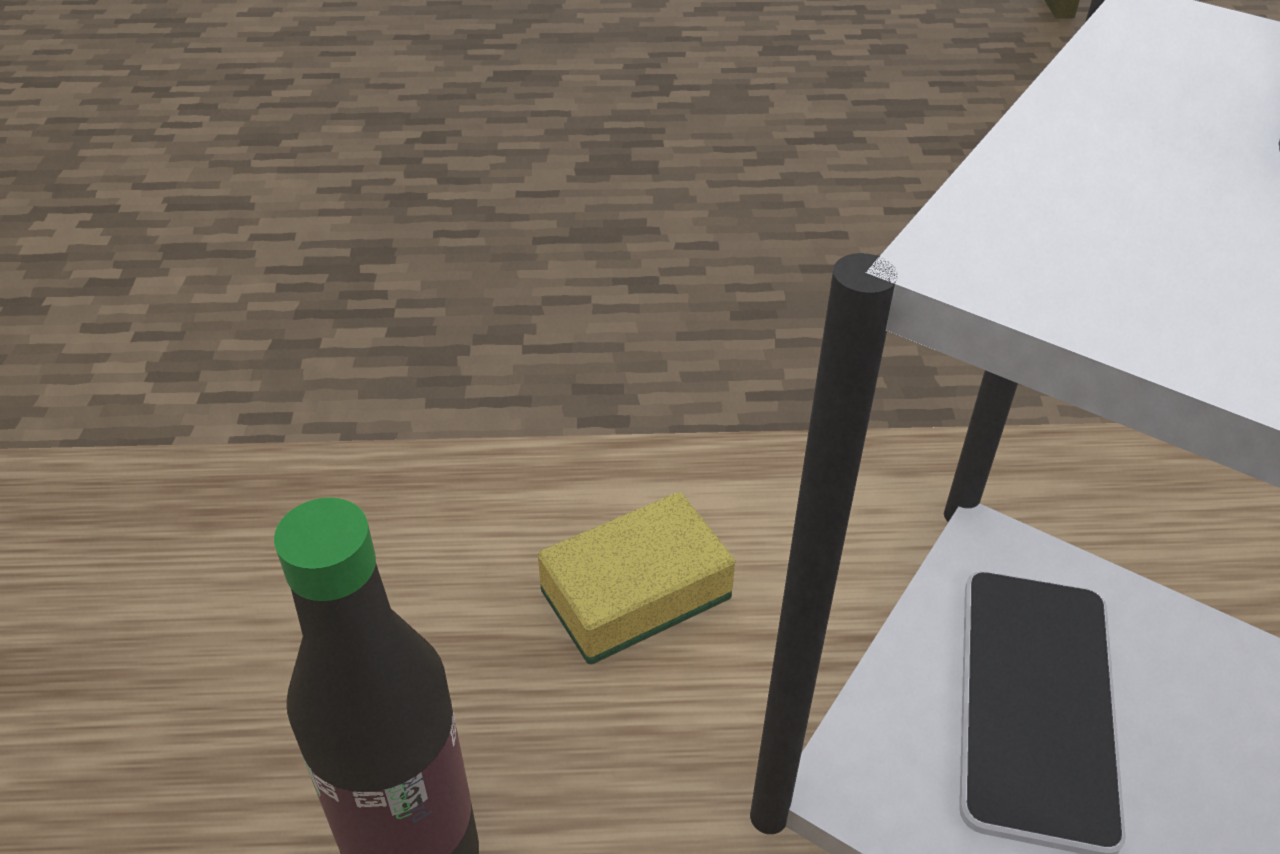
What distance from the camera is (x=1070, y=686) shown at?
0.577 m

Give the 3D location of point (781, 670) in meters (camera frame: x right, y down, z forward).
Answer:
(0.055, 0.095, 0.456)

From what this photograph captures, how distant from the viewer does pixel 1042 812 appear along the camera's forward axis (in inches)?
20.86

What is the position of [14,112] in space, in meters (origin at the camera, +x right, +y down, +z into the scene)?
(-1.507, -0.758, 2.805)

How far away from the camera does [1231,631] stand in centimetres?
61.1

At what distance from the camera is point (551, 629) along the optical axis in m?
0.630

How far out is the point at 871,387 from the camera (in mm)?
349

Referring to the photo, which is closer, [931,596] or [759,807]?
[759,807]

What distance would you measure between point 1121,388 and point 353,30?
3.134 metres

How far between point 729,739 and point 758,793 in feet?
0.183

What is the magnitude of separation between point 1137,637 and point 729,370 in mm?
1572

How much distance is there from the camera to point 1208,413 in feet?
0.956

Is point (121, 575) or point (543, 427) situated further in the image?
point (543, 427)

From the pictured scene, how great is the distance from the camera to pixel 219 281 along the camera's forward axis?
234.3cm

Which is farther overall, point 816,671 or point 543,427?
point 543,427

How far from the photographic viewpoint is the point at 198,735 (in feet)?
1.913

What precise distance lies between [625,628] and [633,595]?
18mm
